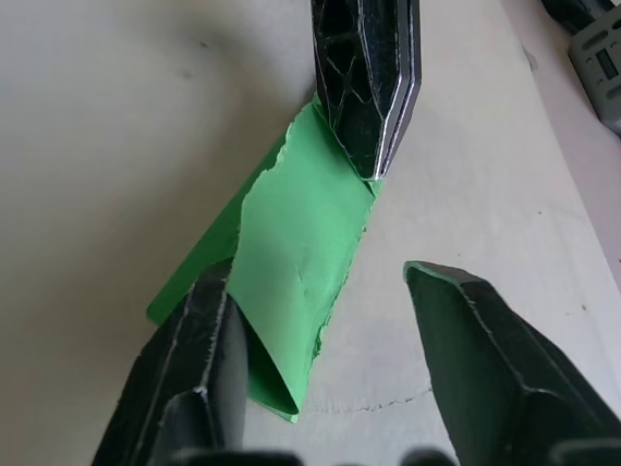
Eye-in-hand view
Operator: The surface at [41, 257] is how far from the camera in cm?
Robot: 8.2 cm
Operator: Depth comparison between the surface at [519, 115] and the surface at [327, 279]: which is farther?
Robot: the surface at [519, 115]
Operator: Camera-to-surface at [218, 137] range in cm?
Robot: 12.2 cm
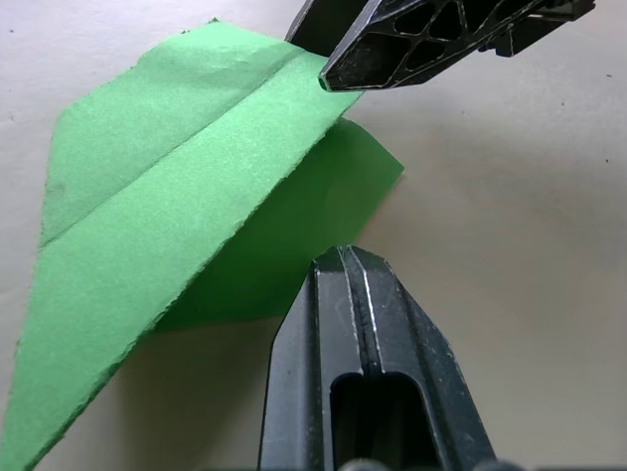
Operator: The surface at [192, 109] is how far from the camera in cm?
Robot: 12.1 cm
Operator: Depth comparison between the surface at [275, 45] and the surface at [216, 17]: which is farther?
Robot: the surface at [216, 17]
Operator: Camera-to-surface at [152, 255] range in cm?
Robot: 8.0 cm
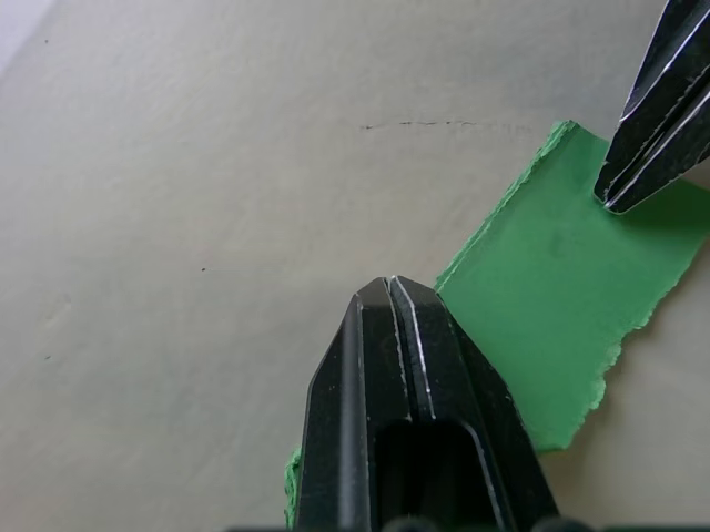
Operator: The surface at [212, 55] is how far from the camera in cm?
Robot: 14.6 cm
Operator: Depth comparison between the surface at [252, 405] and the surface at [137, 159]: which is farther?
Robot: the surface at [137, 159]
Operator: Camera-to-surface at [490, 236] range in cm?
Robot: 10.7 cm
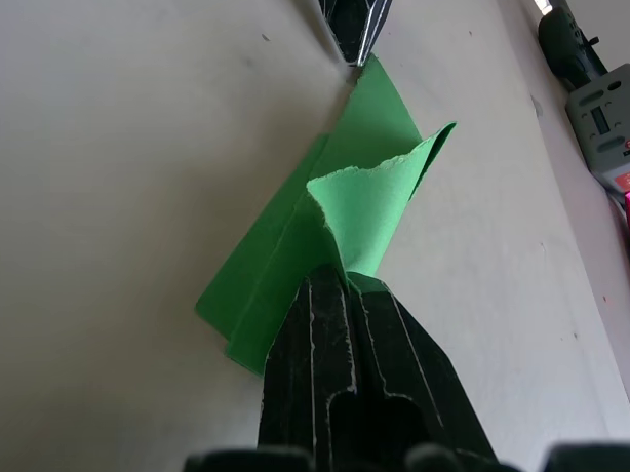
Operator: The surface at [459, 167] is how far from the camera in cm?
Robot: 19.4 cm
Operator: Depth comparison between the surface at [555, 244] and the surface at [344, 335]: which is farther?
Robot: the surface at [555, 244]
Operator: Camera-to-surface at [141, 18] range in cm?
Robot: 9.5 cm
